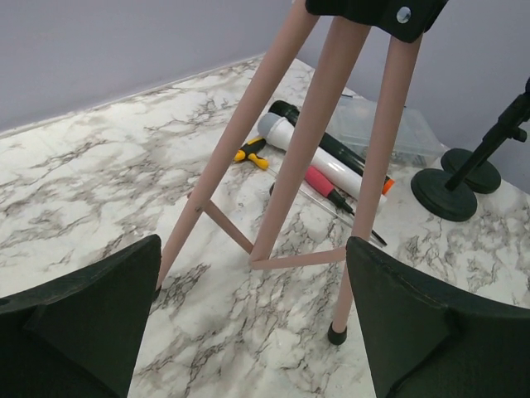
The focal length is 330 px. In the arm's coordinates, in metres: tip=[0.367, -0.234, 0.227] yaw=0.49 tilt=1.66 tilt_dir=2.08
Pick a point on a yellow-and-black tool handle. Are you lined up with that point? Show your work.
Yellow-and-black tool handle: at (254, 145)
Spot straight below the gripper: (216, 382)
Offset right in the picture ≈ 0.021 m
Offset up in the picture ≈ 0.335 m
Picture right, in the arm's axes = (cos(yaw), sin(yaw)) = (cos(0.49), sin(0.49)) = (0.882, 0.471)
Picture up, in the arm's axes = (-sin(yaw), cos(yaw)) = (-0.471, 0.882)
Move = offset right * picture right + offset up * picture up = 0.021 * (0.882, 0.471) + 0.335 * (-0.471, 0.882) = (-0.139, 0.305) m
Goal = tip + move = (0.367, -0.234) + (-0.139, 0.305) = (0.228, 0.071) m
Length of the move = sqrt((-0.139)^2 + 0.305^2) = 0.335 m
Lined up (within 0.02 m)? 0.335 >= 0.02, so no
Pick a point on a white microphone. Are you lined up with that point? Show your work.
White microphone: at (275, 128)
Spot straight below the gripper: (216, 382)
Offset right in the picture ≈ 0.049 m
Offset up in the picture ≈ 0.350 m
Picture right, in the arm's axes = (cos(yaw), sin(yaw)) = (cos(0.49), sin(0.49)) = (0.882, 0.471)
Picture up, in the arm's axes = (-sin(yaw), cos(yaw)) = (-0.471, 0.882)
Move = offset right * picture right + offset up * picture up = 0.049 * (0.882, 0.471) + 0.350 * (-0.471, 0.882) = (-0.122, 0.332) m
Goal = tip + move = (0.367, -0.234) + (-0.122, 0.332) = (0.245, 0.098) m
Length of the move = sqrt((-0.122)^2 + 0.332^2) = 0.354 m
Lined up (within 0.02 m)? 0.354 >= 0.02, so no
